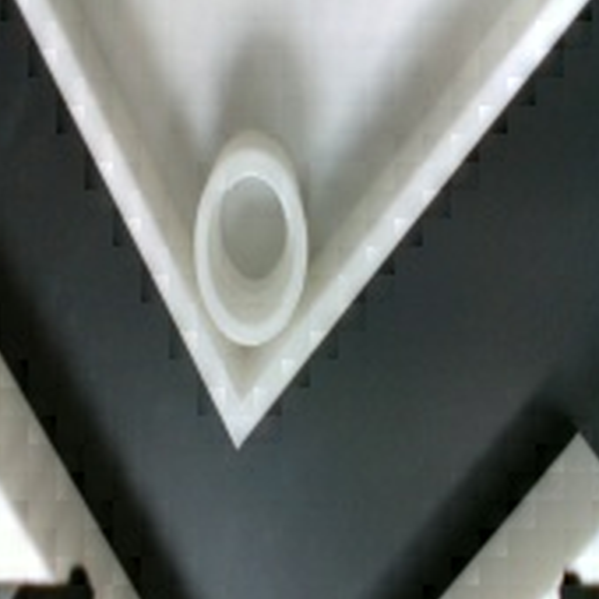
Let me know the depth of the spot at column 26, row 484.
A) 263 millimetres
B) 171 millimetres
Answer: B
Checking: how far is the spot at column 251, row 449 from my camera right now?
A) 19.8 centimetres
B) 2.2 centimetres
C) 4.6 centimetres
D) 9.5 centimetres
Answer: A
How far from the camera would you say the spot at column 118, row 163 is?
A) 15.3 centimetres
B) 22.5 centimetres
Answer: A
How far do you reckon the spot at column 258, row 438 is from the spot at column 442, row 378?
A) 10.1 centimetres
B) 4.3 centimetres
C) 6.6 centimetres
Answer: C
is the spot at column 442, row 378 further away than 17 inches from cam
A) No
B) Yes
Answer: A
